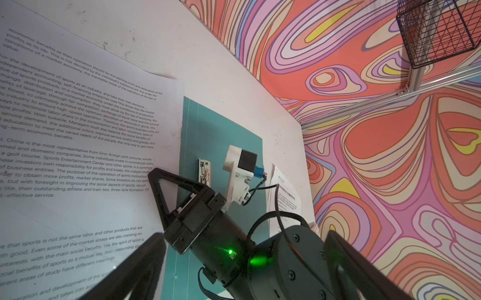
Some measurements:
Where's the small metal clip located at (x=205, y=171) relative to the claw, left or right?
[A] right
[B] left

[B] left

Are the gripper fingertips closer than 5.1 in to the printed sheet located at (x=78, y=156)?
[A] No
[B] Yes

[A] No

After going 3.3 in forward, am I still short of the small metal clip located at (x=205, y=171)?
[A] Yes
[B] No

[A] Yes

